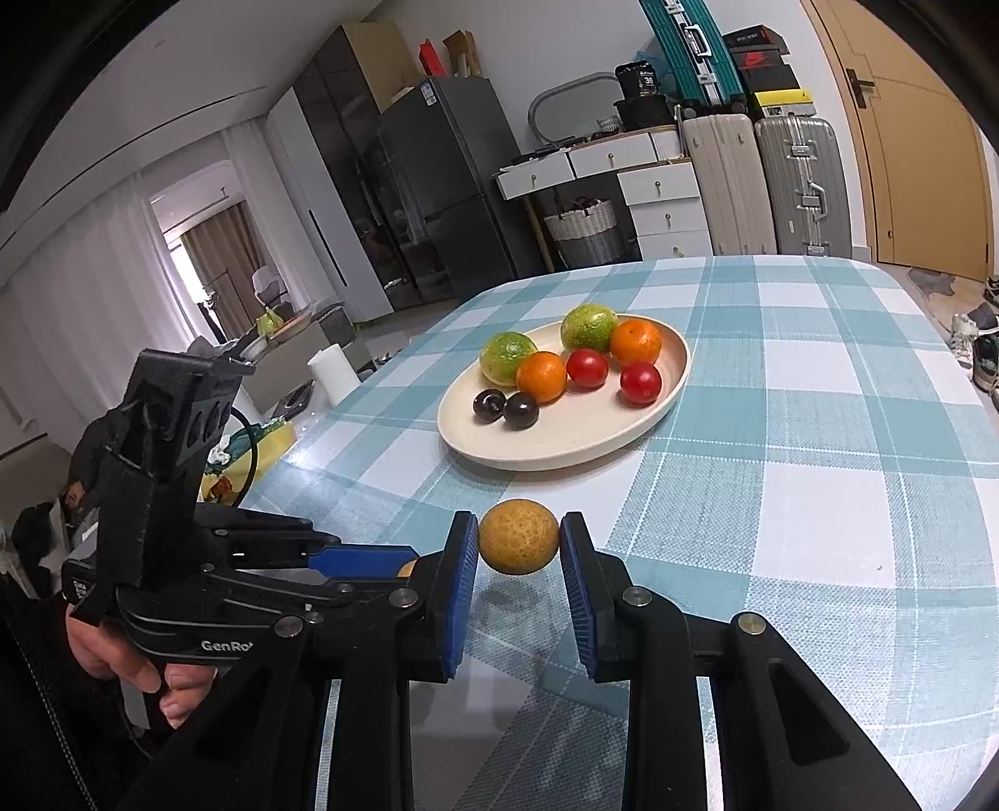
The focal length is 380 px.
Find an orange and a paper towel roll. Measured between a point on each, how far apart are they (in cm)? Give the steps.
Orange: pixel (542, 375), depth ≈ 28.1 cm
Paper towel roll: pixel (331, 367), depth ≈ 65.4 cm
Difference in the image plane ≈ 37.8 cm
Depth difference = 65.4 - 28.1 = 37.3 cm
Total distance = √(difference in the image plane² + depth difference²) = √(37.8² + 37.3²) = 53.1 cm
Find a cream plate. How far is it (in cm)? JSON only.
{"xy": [580, 426], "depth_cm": 26.3}
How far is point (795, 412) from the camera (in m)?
0.199
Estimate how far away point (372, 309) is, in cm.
299.0
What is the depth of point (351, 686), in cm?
5.1
